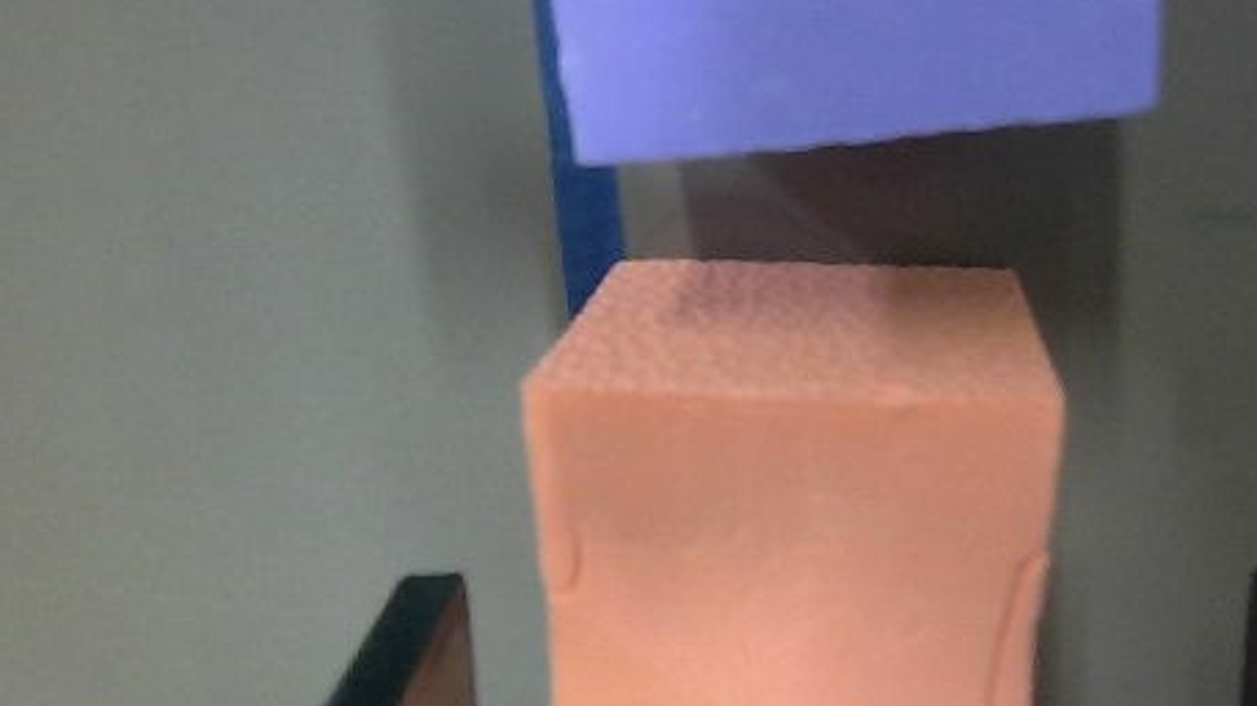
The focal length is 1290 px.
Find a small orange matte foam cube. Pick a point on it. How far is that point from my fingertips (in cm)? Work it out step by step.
Where the fingertips would meet: at (856, 598), depth ≈ 15.9 cm
Small orange matte foam cube: at (800, 461), depth ≈ 13.1 cm
Ahead = object depth - fingertip depth = 13.1 - 15.9 = -2.8 cm
Right of the fingertips ≈ -0.8 cm
Down from the fingertips ≈ -2.1 cm
Total distance = √(ahead² + right² + down²) = √((-2.8)² + (-0.8)² + (-2.1)²) = 3.6 cm
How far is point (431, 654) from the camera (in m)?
0.127
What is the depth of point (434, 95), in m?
0.193
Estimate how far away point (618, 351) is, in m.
0.142
